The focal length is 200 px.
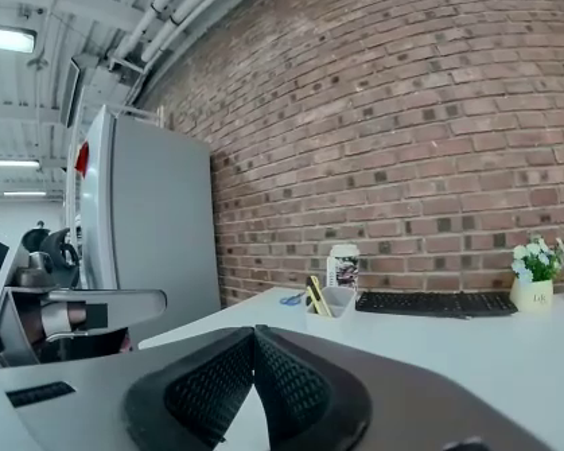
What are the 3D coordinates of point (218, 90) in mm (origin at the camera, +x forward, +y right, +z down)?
(1019, -349, -787)

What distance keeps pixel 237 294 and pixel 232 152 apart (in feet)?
2.384

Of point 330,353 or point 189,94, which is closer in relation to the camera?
point 330,353

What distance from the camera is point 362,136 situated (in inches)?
25.99

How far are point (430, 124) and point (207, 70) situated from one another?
4.161ft

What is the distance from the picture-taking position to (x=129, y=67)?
51.39 inches

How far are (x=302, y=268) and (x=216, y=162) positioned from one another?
71.8 cm

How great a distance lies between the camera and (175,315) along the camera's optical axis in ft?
2.437

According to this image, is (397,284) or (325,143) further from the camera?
(325,143)

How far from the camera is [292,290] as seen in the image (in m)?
0.806

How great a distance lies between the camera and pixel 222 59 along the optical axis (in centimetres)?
100.0

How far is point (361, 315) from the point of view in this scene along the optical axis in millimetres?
523

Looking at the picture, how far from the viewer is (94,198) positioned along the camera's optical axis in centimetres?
53.0

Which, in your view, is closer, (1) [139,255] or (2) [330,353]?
(2) [330,353]

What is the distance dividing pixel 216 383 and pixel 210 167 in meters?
1.135

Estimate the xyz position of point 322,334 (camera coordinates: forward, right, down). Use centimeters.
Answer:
(43.0, 9.5, 24.5)

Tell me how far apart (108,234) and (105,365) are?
71.4 cm

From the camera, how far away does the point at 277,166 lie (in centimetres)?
84.3

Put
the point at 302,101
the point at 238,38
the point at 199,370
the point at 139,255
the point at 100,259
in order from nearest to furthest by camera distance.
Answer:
the point at 199,370
the point at 100,259
the point at 139,255
the point at 302,101
the point at 238,38

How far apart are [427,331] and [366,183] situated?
1.537 feet

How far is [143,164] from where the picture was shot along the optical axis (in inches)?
26.30

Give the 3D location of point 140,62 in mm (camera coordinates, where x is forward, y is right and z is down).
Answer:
(1222, -1173, -1431)

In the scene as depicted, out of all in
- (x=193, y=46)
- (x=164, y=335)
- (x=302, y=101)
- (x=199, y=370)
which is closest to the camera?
(x=199, y=370)
